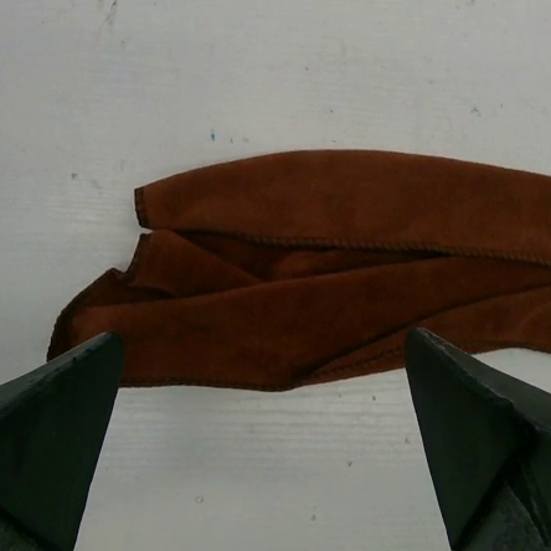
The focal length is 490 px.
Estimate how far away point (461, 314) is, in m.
0.27
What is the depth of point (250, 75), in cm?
27.4
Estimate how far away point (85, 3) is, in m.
0.26
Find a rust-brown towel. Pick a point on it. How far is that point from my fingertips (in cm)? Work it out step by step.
Where the fingertips would meet: pixel (264, 337), depth ≈ 14.8 cm
Rust-brown towel: pixel (284, 271), depth ≈ 26.6 cm
Forward = object depth - fingertip depth = 26.6 - 14.8 = 11.8 cm
Right of the fingertips ≈ 0.5 cm
Down from the fingertips ≈ -1.7 cm
Distance = √(forward² + right² + down²) = √(11.8² + 0.5² + (-1.7)²) = 11.9 cm
